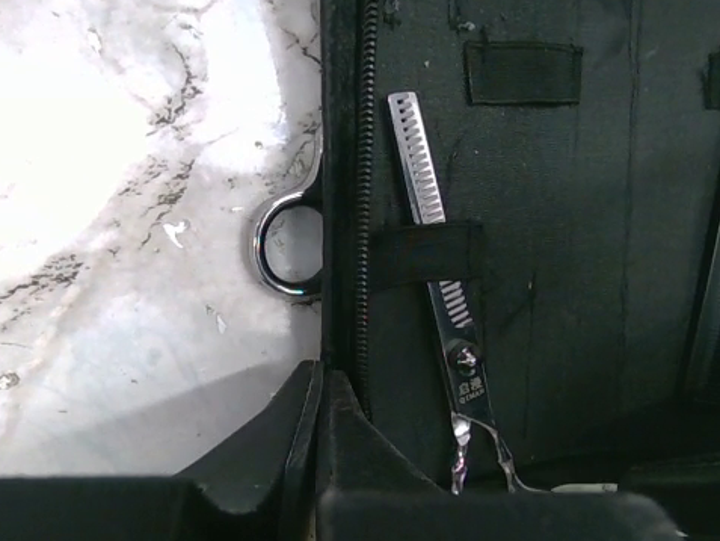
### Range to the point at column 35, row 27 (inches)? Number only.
5.1

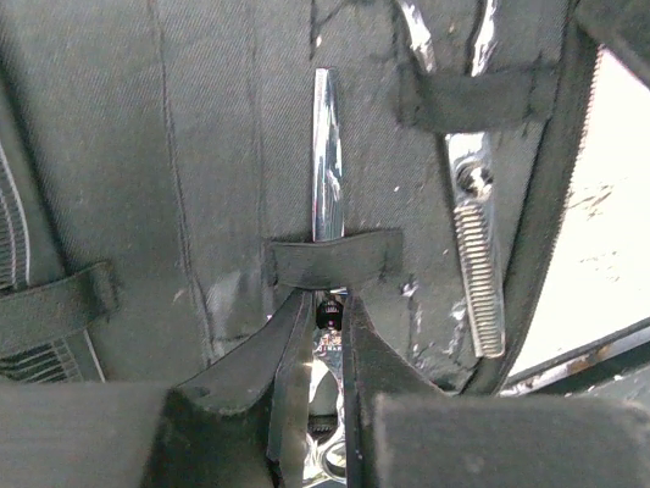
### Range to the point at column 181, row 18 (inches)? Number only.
4.2

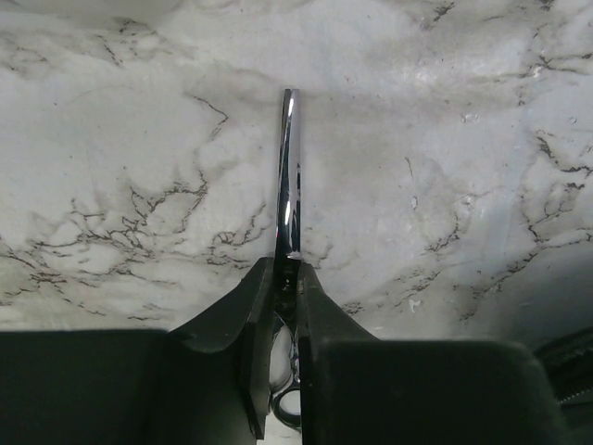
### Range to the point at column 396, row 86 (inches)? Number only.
5.1

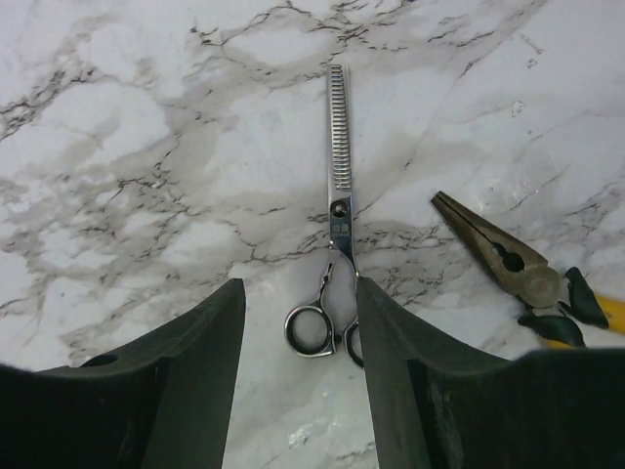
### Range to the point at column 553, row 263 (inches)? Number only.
6.9

